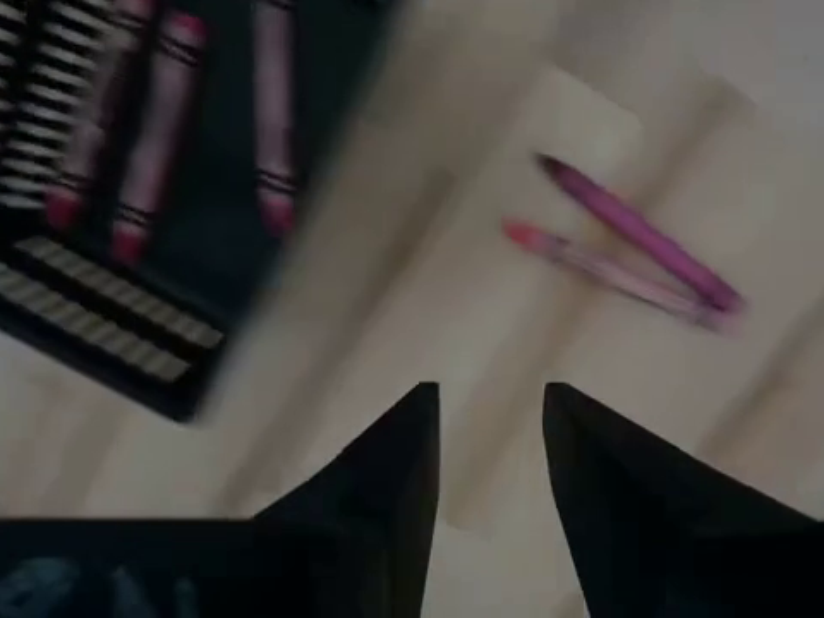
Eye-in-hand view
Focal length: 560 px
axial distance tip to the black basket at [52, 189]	4.4 inches
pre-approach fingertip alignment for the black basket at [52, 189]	6.2 inches to the left, 1.1 inches up
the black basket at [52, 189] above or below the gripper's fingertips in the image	above
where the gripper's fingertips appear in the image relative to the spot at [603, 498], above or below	above
